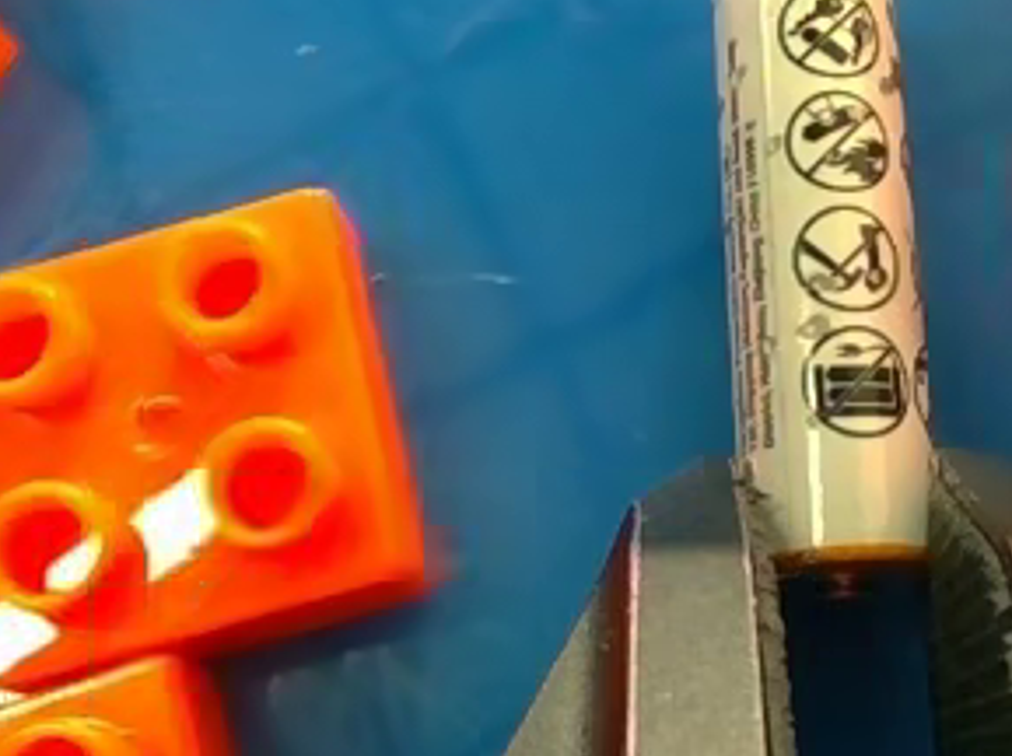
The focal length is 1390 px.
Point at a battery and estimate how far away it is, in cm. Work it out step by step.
Pixel: (824, 264)
Endpoints: (725, 252), (913, 241)
Size in pixels = sqrt((913 - 725)^2 + (252 - 241)^2) = 188 px
Actual size: about 1.4 cm
Depth = focal length * actual size / size in pixels = 1390 * 1.4 / 188 = 10.4 cm
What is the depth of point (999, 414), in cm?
11.1
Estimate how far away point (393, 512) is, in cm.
10.3
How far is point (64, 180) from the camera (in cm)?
12.0
